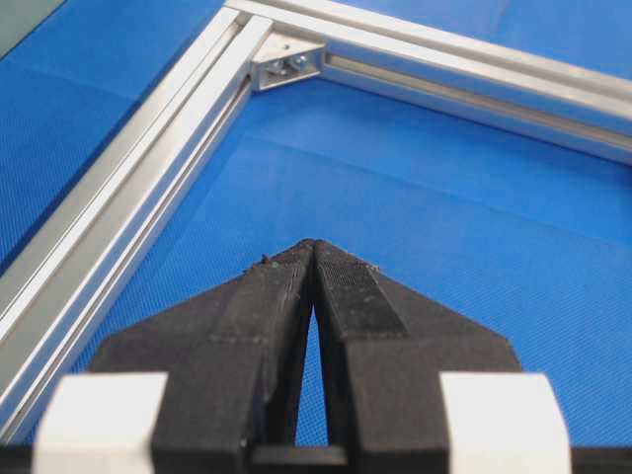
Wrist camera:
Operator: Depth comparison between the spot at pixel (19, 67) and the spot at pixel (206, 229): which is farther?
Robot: the spot at pixel (19, 67)
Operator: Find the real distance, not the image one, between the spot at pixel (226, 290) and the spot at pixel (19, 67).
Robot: about 28.3cm
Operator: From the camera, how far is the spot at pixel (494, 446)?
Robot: about 6.3cm
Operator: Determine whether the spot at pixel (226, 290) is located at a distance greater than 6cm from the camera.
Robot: yes
